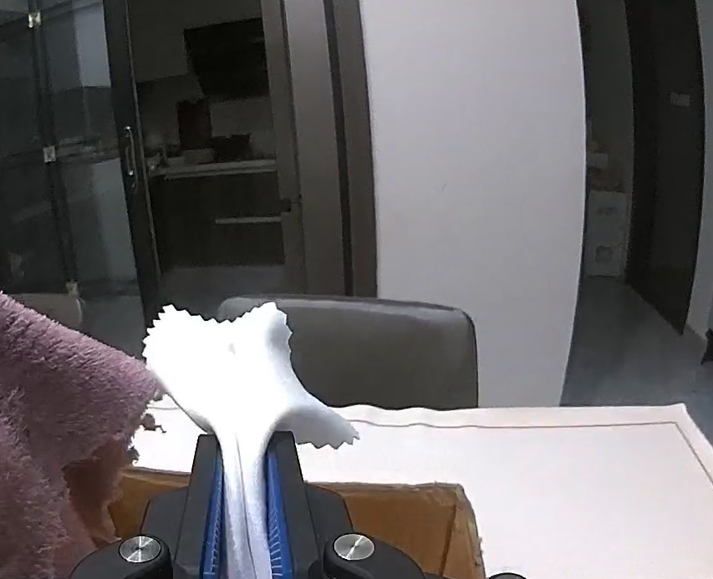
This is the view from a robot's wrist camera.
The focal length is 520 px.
Pixel (267, 21) sits deeper in the scene than the wipe at (248, 371), by 1.33 meters.
Of the table at (569, 454) and pixel (493, 311), the lower depth value goes to the table at (569, 454).
For the box at (451, 514) versus pixel (500, 141), closer to the camera is the box at (451, 514).
The wipe at (248, 371) and the table at (569, 454) are 0.50 meters apart.
